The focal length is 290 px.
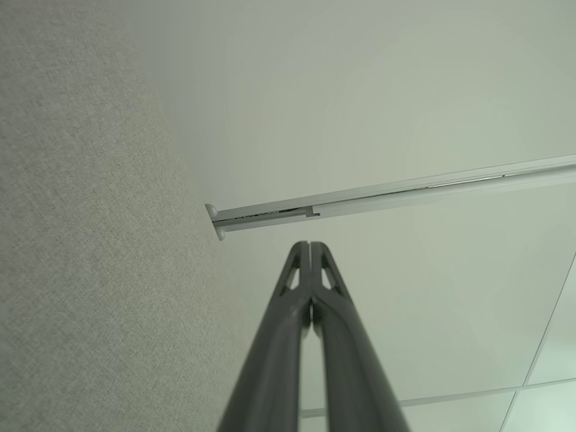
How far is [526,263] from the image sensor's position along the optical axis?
0.740 metres

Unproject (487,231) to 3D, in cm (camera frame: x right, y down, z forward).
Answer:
(51.2, 3.8, 70.4)

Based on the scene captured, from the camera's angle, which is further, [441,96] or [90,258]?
[441,96]

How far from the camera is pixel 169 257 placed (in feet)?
0.941

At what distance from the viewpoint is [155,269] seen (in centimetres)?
26.2

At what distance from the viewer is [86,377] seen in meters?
0.175

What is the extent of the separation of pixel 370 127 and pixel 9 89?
568 millimetres

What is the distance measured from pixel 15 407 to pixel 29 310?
0.045m

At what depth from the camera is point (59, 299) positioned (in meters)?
0.171

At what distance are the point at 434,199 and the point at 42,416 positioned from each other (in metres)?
0.712

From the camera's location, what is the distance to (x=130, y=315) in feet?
0.719

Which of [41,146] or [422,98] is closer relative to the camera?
[41,146]

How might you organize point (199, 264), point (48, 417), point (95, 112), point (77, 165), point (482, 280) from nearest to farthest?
point (48, 417) → point (77, 165) → point (95, 112) → point (199, 264) → point (482, 280)

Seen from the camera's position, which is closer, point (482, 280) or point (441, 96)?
point (441, 96)

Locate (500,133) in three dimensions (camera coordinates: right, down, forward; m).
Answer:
(0.457, -0.179, 0.591)

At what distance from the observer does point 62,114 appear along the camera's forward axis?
0.663ft

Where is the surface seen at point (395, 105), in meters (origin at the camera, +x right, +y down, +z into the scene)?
(0.220, -0.228, 0.590)

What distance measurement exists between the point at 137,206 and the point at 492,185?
71.0 centimetres

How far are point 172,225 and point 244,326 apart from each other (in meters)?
0.227

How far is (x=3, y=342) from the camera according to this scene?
0.457 feet

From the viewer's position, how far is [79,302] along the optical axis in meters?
0.182

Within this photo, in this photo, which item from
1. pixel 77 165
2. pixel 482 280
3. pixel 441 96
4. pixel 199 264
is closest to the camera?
pixel 77 165

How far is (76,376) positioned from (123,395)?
4.1cm
